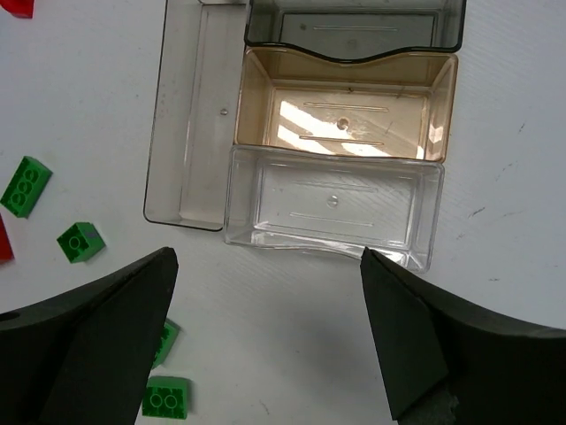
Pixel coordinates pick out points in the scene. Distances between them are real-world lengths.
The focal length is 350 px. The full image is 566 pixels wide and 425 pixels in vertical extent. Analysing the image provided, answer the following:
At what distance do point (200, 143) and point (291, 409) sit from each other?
0.278 m

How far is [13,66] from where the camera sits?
0.402m

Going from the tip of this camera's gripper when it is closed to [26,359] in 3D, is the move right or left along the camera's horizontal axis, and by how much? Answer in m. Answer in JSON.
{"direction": "left", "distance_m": 0.040}

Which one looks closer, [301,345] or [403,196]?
[403,196]

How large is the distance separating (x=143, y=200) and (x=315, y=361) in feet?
0.787

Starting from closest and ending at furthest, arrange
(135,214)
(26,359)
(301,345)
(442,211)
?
(26,359), (442,211), (301,345), (135,214)

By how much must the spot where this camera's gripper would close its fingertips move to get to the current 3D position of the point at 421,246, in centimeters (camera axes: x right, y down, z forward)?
(11.8, 0.7, 13.0)

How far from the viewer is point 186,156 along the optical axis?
14.05 inches

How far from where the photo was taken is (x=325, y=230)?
12.88 inches

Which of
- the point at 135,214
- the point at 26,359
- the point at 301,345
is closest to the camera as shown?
the point at 26,359

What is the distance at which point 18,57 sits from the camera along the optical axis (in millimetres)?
401

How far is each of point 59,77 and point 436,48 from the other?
39.3 cm

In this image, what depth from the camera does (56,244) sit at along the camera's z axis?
391 mm

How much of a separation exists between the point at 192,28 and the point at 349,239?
26.7 centimetres

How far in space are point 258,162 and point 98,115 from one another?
0.194 meters

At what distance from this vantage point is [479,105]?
0.983 ft

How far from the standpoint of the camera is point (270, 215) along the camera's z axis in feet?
1.109

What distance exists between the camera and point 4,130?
40.5cm

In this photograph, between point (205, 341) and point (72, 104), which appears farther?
point (72, 104)

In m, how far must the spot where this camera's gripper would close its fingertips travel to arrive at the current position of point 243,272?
0.201

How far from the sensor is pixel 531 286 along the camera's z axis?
0.957 ft

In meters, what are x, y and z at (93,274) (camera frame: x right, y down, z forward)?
(-0.210, 0.063, 0.381)

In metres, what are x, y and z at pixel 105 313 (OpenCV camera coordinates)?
(-0.046, 0.025, 0.089)

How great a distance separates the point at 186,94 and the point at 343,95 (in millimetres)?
161

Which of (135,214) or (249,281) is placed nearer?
(249,281)

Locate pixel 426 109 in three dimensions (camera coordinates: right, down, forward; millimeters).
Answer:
(128, -96, 307)

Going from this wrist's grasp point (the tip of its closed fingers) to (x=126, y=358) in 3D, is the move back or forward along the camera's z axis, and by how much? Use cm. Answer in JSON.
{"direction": "back", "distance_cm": 4.8}
